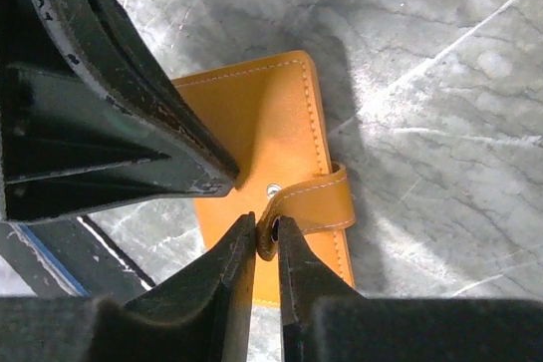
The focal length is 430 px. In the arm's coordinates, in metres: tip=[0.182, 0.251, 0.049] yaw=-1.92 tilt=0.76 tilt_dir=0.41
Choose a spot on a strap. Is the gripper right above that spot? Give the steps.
Strap: pixel (314, 201)
Where the gripper would land: (286, 211)
Offset right in the image ≈ 0.009 m
Offset up in the image ≈ 0.004 m
Image right, in the arm's axes = (cos(yaw), sin(yaw)) = (cos(-1.92), sin(-1.92)) = (-0.342, -0.940)
Image up, in the arm's axes = (-sin(yaw), cos(yaw)) = (0.940, -0.342)
Move = offset right × image right + offset up × image up = 0.009 × (-0.342, -0.940) + 0.004 × (0.940, -0.342) = (0.001, -0.010) m
Target = tip + move = (0.182, 0.251) + (0.001, -0.010) = (0.183, 0.241) m
Length of the move = √(0.001² + (-0.010)²) = 0.010 m
Lined up (within 0.02 m)? 0.010 < 0.02, so yes
